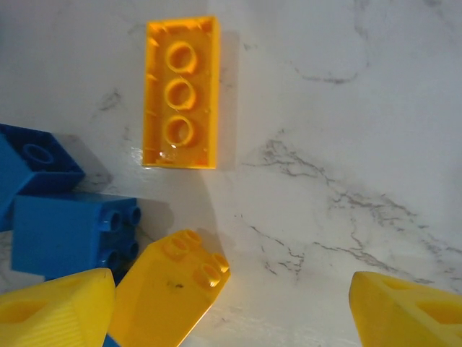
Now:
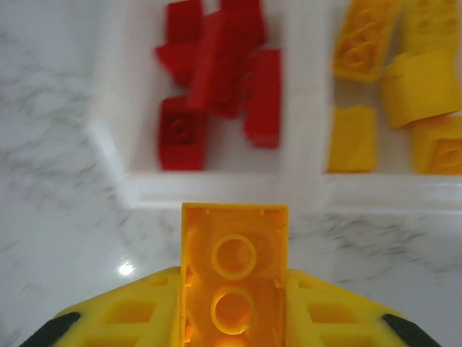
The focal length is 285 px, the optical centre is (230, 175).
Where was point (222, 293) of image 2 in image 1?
moved
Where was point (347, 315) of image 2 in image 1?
on the gripper
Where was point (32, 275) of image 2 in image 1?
[146, 12]
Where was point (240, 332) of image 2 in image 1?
moved
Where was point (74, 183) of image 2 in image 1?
out of view
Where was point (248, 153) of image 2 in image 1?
out of view
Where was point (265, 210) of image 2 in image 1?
moved
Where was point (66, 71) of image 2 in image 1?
out of view
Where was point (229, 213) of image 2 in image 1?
moved
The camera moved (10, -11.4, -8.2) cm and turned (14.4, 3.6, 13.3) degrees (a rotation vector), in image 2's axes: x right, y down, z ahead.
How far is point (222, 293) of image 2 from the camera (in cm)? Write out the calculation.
Match in image 1: it moved, so can't triangulate
Estimated depth ~ 8.1 cm
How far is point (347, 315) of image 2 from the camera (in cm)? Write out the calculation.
Match in image 1: it moves with the camera, so can't triangulate
Estimated depth ~ 6.4 cm
